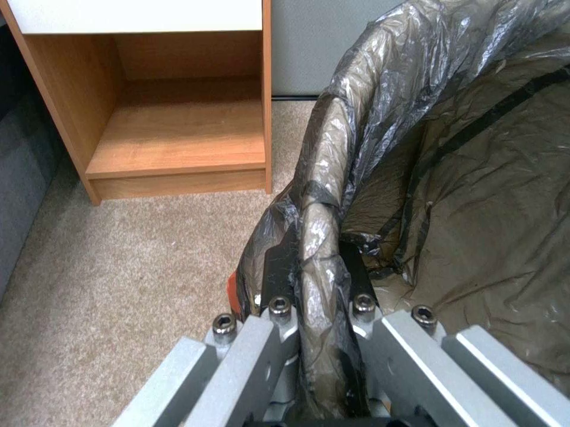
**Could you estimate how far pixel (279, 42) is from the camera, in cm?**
75.5 centimeters

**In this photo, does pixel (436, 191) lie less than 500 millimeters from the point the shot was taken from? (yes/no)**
yes

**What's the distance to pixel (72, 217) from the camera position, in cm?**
55.8 centimeters

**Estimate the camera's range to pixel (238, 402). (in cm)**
7.0 centimeters

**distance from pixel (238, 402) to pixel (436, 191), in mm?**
202 millimeters

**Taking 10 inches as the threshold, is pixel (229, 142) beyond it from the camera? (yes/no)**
yes

